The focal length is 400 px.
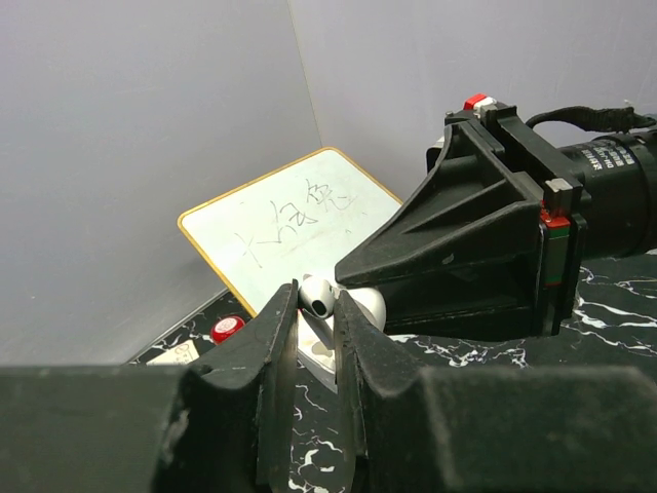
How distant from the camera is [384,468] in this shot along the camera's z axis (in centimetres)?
4.9

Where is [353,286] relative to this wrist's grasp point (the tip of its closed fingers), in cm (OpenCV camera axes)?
(1.5, -0.4, 1.3)

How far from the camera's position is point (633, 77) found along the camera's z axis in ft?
1.400

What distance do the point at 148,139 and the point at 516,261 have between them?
1.668 feet

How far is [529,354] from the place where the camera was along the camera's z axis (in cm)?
37.6

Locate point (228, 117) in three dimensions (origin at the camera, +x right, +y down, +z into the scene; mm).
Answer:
(-144, -204, 625)

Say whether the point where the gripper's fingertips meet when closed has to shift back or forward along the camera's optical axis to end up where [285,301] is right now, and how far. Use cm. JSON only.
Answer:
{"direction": "back", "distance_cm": 2.2}

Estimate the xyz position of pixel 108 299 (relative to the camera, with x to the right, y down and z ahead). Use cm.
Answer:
(-28.2, 6.7, 53.1)

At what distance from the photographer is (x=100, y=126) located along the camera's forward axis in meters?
0.491

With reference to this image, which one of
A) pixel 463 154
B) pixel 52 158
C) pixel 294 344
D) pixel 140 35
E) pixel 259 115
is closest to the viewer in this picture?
pixel 294 344

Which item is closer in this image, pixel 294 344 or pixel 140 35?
pixel 294 344

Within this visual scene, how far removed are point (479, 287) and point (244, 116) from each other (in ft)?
1.831

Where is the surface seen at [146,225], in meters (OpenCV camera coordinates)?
(-0.241, -0.033, 0.555)

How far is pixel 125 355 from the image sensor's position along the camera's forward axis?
560mm

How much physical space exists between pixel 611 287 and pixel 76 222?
61.6 cm

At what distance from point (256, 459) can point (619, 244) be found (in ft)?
0.622

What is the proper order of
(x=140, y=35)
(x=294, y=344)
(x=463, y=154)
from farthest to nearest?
(x=140, y=35) → (x=463, y=154) → (x=294, y=344)

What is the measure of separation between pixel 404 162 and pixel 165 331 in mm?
462

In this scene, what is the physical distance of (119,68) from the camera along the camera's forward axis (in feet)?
1.631

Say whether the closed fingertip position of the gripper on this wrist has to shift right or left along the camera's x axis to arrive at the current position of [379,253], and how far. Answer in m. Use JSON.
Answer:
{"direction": "right", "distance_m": 0.026}

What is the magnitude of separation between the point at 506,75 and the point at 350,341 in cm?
52.7

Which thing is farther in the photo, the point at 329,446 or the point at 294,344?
the point at 329,446

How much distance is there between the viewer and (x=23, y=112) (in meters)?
0.432

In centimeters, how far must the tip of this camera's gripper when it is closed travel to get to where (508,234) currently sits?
7.6

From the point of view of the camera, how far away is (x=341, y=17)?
62.0 cm

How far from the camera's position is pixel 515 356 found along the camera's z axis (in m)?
0.377

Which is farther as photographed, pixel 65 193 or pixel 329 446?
pixel 65 193
